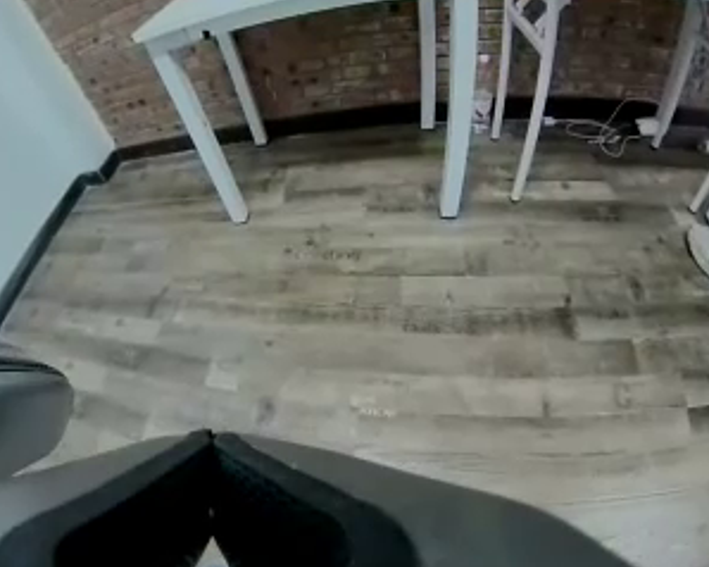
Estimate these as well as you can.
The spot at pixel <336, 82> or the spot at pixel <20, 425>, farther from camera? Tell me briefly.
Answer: The spot at pixel <336, 82> sits farther back.
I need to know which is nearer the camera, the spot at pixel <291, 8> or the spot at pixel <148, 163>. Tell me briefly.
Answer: That would be the spot at pixel <291, 8>.
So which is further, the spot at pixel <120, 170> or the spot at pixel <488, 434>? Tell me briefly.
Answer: The spot at pixel <120, 170>, it's more distant.
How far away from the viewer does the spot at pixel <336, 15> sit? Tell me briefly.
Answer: Its depth is about 114.8 centimetres.
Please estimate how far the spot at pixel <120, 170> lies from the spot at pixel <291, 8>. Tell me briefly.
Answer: My estimate is 145.3 centimetres.
